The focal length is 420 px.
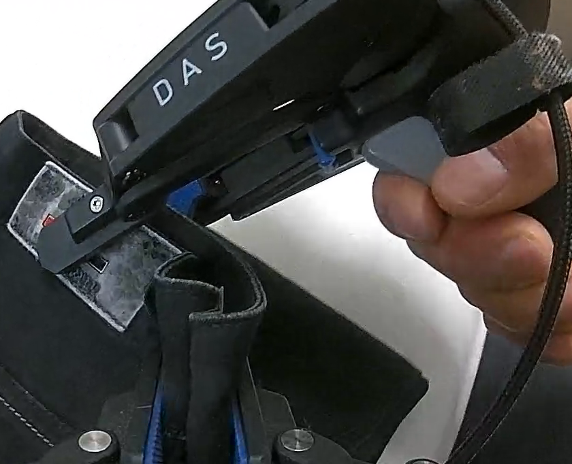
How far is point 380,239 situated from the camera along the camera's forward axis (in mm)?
311

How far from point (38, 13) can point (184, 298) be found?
617 mm

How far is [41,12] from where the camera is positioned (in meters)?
0.49

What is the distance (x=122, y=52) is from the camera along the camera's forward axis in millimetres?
426

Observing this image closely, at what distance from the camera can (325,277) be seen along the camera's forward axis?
271 millimetres

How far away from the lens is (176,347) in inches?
3.38

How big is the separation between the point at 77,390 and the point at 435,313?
0.23 m

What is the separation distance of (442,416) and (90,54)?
0.48 meters

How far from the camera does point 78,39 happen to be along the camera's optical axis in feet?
1.44

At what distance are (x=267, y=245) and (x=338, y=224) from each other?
0.200 feet

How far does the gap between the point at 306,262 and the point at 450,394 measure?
0.417 feet

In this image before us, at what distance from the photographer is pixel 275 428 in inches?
3.12

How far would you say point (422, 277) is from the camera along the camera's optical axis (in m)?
0.30

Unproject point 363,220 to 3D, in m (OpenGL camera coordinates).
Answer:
(0.059, 0.009, -0.319)

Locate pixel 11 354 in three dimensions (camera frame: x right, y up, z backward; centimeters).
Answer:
(-9.7, -4.4, -12.6)

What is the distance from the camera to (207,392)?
8.2 cm

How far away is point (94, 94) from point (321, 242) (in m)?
0.25

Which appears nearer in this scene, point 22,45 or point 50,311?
point 50,311

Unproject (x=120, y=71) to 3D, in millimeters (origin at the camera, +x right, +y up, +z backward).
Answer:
(-164, 170, -397)
